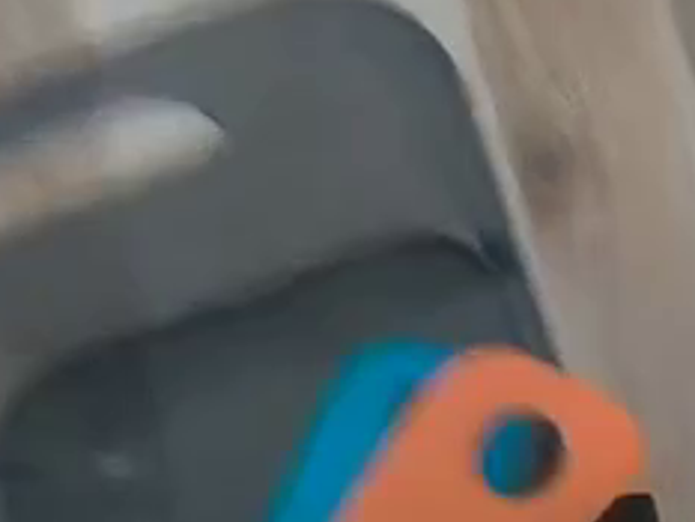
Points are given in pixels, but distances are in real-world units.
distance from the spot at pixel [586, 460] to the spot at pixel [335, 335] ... 10.9 cm
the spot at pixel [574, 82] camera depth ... 20.8 cm
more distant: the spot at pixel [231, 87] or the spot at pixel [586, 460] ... The spot at pixel [231, 87]
